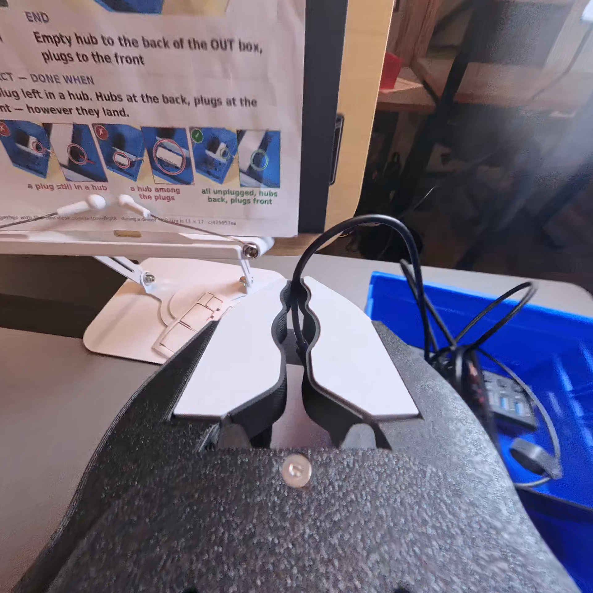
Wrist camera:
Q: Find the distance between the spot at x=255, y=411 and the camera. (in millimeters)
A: 68 millimeters from the camera.
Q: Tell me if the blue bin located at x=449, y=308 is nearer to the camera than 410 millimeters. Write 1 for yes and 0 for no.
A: 1
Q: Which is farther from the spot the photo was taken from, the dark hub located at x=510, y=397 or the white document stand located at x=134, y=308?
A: The white document stand lies farther out.
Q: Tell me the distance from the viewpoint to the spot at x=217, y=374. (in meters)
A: Around 0.074 meters.
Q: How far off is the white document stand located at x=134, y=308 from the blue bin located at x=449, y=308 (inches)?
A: roughly 14.8 inches
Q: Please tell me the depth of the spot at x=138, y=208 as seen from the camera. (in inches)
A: It's about 6.3 inches away.
